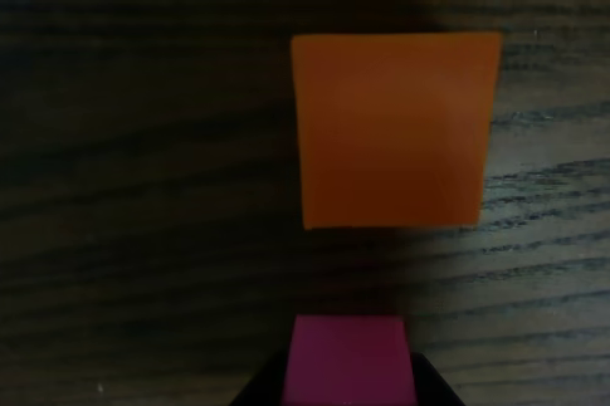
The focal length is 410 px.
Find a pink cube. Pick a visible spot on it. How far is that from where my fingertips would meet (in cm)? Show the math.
Where the fingertips would meet: at (344, 378), depth ~ 9.6 cm
Pink cube: at (347, 395), depth ~ 7.5 cm
Ahead = object depth - fingertip depth = 7.5 - 9.6 = -2.1 cm
Right of the fingertips ~ 0.1 cm
Down from the fingertips ~ -0.5 cm
Total distance = sqrt(ahead**2 + right**2 + down**2) = sqrt((-2.1)**2 + 0.1**2 + (-0.5)**2) = 2.2 cm
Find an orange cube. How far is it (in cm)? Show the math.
Position in the image: (395, 89)
Edge pixels: (395, 34), (399, 225)
Size in pixels = sqrt((399 - 395)**2 + (225 - 34)**2) = 191 px
Actual size ~ 2.5 cm
Depth = focal length * actual size / size in pixels = 410 * 2.5 / 191 = 5.4 cm
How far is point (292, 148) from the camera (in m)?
0.08
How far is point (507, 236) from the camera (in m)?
0.09
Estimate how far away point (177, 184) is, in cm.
8.3
